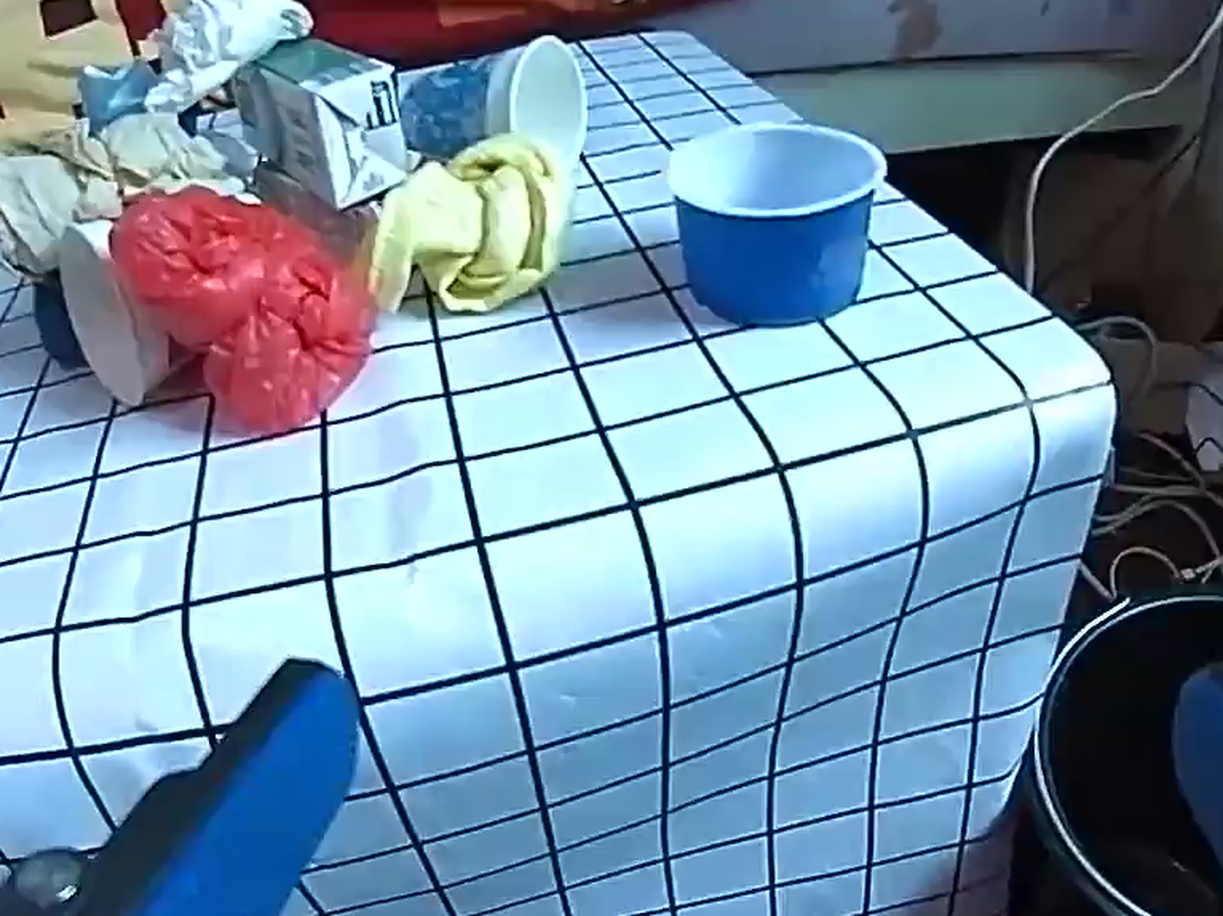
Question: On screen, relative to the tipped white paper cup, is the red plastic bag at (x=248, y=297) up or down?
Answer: down

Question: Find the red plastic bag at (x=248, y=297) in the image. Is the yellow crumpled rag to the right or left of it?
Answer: right

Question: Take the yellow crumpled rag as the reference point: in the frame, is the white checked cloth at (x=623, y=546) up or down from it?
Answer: down

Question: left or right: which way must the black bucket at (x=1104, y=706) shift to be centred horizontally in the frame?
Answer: left

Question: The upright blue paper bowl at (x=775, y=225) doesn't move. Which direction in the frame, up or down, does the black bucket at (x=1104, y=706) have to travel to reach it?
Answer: up

